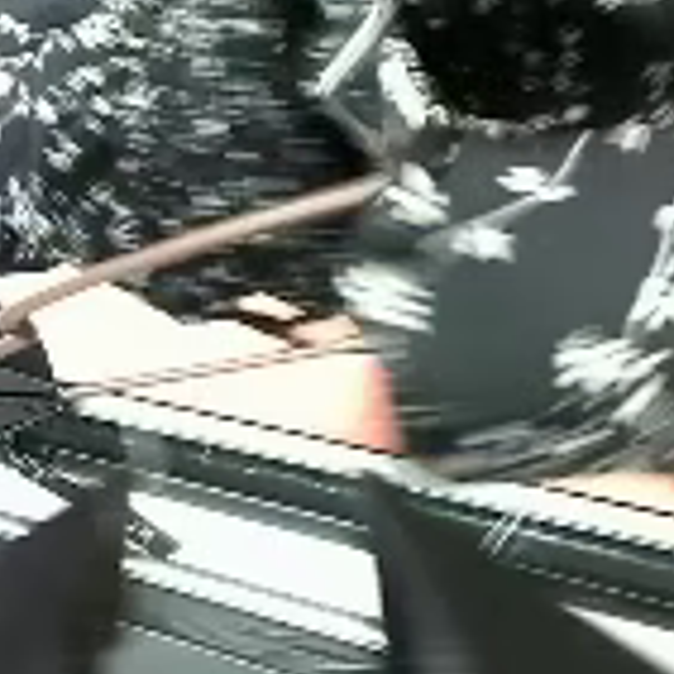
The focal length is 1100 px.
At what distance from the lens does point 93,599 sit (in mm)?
144

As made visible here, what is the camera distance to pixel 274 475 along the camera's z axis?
1.512ft

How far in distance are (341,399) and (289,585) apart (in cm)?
8.6

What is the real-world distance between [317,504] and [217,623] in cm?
7.4

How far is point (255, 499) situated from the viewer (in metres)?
0.465

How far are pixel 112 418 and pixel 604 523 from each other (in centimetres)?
21.2

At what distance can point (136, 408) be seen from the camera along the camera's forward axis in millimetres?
479

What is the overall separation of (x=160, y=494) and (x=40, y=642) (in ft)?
1.185

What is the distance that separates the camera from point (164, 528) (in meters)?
0.483

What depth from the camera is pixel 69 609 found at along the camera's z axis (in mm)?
133

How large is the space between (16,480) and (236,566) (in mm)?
119

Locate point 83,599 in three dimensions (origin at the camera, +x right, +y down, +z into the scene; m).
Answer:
(-0.033, 0.034, 0.139)

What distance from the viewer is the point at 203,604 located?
1.563 ft

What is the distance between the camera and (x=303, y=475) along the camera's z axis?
1.498 feet

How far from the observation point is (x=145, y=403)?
1.565 feet

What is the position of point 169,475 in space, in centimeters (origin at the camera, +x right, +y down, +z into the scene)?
(-7.4, 6.1, 47.9)

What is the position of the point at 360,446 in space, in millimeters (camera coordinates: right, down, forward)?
(10, 45, 448)
